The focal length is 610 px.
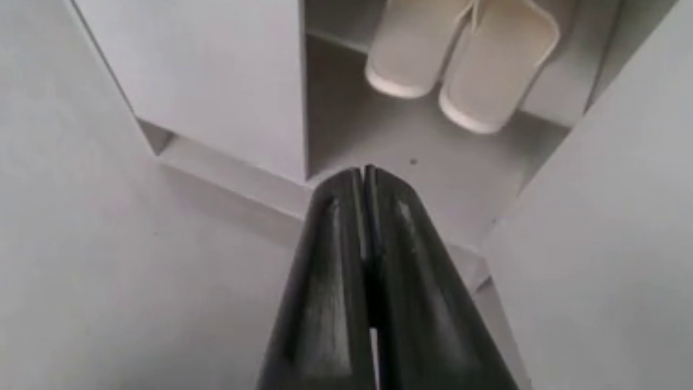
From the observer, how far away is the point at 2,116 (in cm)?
98.5

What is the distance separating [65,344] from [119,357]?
8.5cm

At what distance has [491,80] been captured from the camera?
58.3cm

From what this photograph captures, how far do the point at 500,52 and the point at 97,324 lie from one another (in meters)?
0.671

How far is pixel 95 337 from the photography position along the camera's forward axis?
865mm

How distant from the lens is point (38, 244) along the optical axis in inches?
35.58

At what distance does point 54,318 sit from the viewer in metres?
0.874

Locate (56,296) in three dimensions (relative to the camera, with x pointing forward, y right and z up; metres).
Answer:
(0.883, -0.436, -0.152)

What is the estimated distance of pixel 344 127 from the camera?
85.2cm

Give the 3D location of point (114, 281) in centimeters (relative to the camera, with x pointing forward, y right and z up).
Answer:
(88.6, -34.9, -13.0)

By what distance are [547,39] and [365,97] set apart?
1.038 ft

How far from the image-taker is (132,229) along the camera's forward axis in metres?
0.904

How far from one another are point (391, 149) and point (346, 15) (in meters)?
0.238

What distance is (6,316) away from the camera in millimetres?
875
